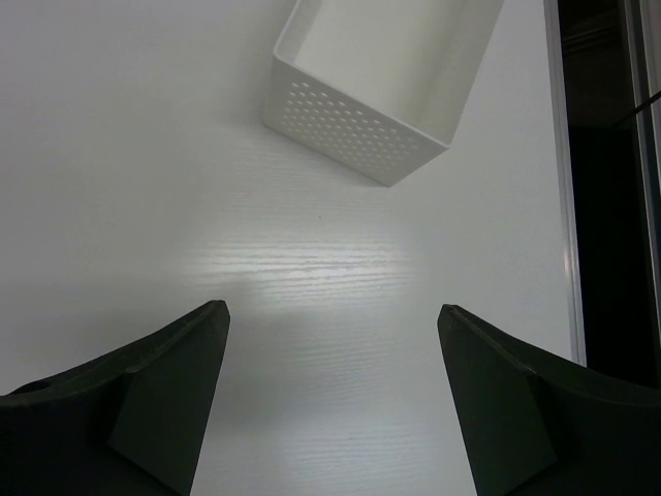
Prompt: Let me know the depth of the surface at (525, 319). Use inches. Number only.
Response: 14.3

Prompt: how far between the surface at (525, 319) and the surface at (168, 279)
Use inches. Number only.
Response: 11.9

Prompt: What's the camera's distance to the surface at (504, 219)? Use inches. Number only.
Response: 14.4

Prompt: Which is nearest the camera out of the surface at (572, 304) and the surface at (52, 131)?
Response: surface at (52, 131)

Prompt: Between the surface at (572, 304) and the surface at (52, 131), what's the distance? Use inches. Number only.
Response: 17.8

Prompt: Which is nearest the camera out of the surface at (168, 279) and the surface at (95, 385)?
Response: surface at (95, 385)

Prompt: At what distance from the camera does the surface at (608, 97) appear? Use inches. Number only.
Response: 18.8

